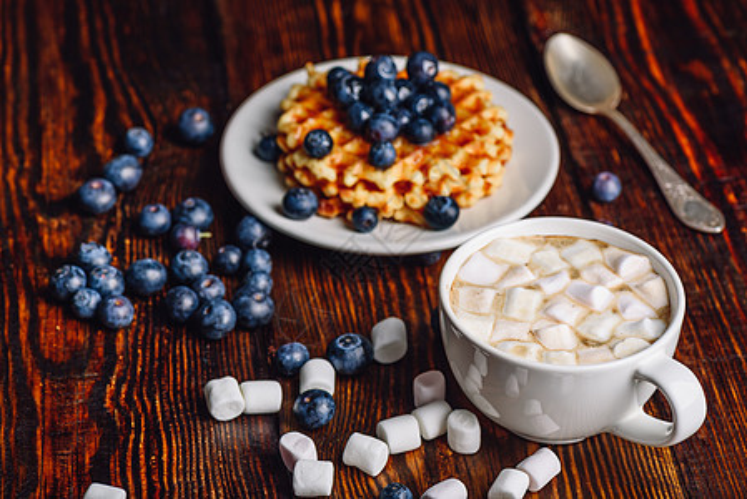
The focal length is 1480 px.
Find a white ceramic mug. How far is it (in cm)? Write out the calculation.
Location: (576, 385)
Endpoints: (440, 305), (702, 418)
Size in the image = sqrt((702 - 440)^2 + (418 - 305)^2) = 285 px
Actual size ≈ 11.1 cm
Depth = focal length * actual size / size in the image = 1480 * 11.1 / 285 = 57.6 cm
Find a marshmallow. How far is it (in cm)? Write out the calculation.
Location: (481, 270)
Endpoints: (458, 273), (508, 268)
Size in the image = sqrt((508 - 458)^2 + (273 - 268)^2) = 50 px
Actual size ≈ 2.1 cm
Depth = focal length * actual size / size in the image = 1480 * 2.1 / 50 = 62.2 cm
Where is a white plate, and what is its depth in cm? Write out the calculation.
Location: (388, 233)
Endpoints: (225, 173), (554, 177)
Size in the image = sqrt((554 - 225)^2 + (177 - 173)^2) = 329 px
Actual size ≈ 15.9 cm
Depth = focal length * actual size / size in the image = 1480 * 15.9 / 329 = 71.5 cm
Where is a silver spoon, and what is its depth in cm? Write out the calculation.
Location: (603, 100)
Endpoints: (549, 39), (714, 232)
Size in the image = sqrt((714 - 549)^2 + (232 - 39)^2) = 254 px
Actual size ≈ 13.7 cm
Depth = focal length * actual size / size in the image = 1480 * 13.7 / 254 = 79.8 cm
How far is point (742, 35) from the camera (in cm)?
84.5
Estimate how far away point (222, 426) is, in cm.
62.1
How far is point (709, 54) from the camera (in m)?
0.830
